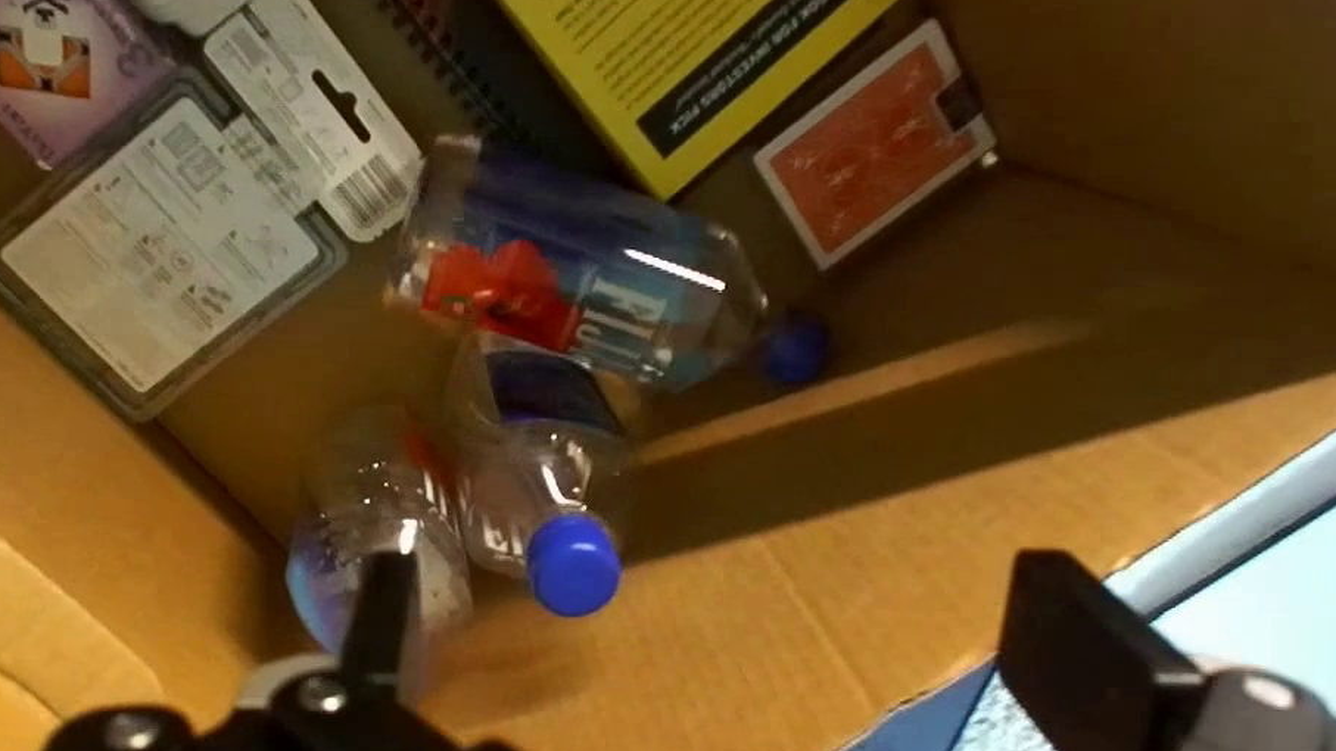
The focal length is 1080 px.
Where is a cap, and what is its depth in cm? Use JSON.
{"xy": [573, 558], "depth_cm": 35.1}
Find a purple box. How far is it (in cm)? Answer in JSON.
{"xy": [36, 33], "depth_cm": 37.2}
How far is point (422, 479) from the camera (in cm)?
43.1
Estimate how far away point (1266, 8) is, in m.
0.270
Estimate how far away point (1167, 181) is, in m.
0.366
